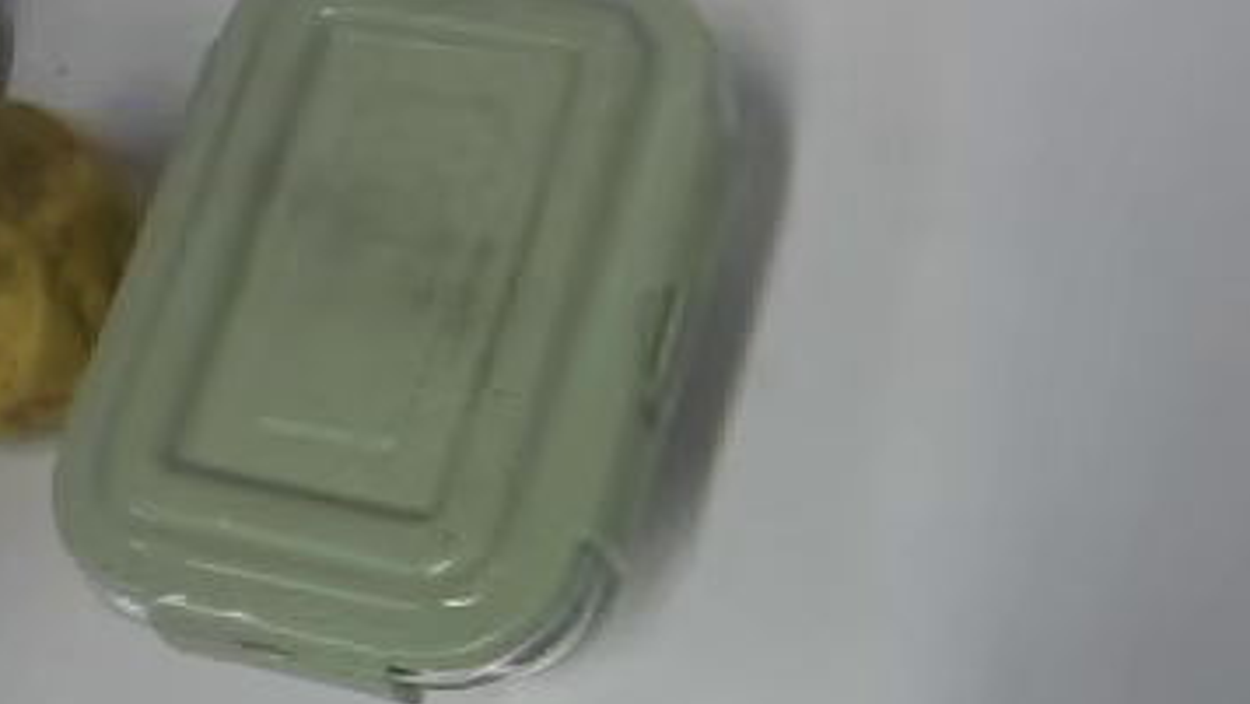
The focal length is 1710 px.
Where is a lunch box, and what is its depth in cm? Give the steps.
Location: (400, 309)
Opposite edges: (142, 237), (683, 384)
Span in the image = sqrt((683 - 142)**2 + (384 - 237)**2) = 561 px
Actual span ~ 10.5 cm
Depth = focal length * actual span / span in the image = 1710 * 10.5 / 561 = 32.0 cm
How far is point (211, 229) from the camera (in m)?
0.319
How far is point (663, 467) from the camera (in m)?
0.355
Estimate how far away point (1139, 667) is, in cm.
32.6
